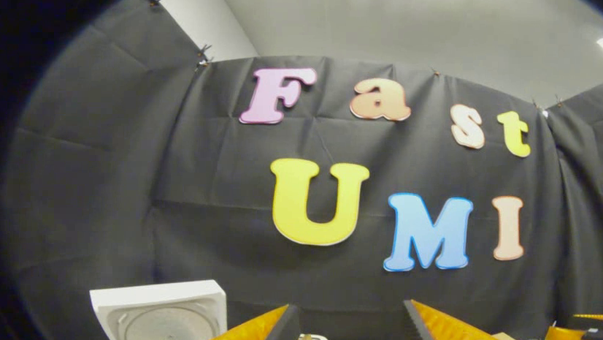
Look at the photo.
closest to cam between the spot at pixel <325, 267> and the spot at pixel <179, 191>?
The spot at pixel <325, 267>.
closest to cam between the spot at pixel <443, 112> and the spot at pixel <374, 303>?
The spot at pixel <374, 303>.
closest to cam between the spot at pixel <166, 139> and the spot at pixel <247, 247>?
The spot at pixel <247, 247>.
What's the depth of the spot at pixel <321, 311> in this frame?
Roughly 67.9 cm from the viewpoint.
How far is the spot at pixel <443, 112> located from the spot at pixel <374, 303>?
I get 94.1 cm.
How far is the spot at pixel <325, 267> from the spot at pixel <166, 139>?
Estimated: 91.9 cm.
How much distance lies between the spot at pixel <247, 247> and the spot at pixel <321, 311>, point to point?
Estimated: 37.4 cm.
